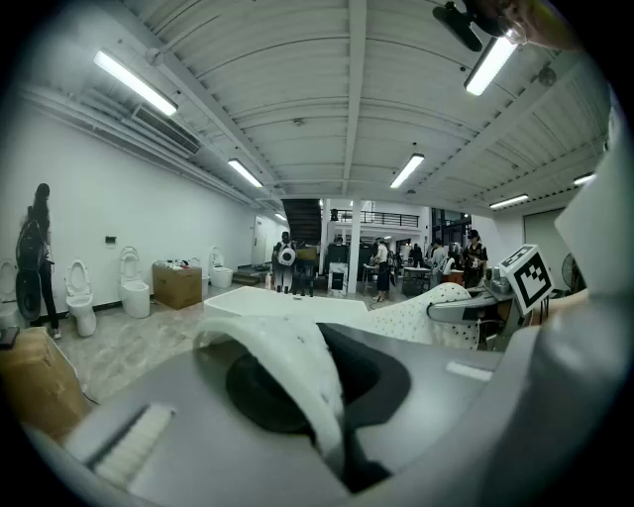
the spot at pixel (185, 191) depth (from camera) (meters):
2.65
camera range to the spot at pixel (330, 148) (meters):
2.46
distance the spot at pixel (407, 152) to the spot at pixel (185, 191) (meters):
4.72
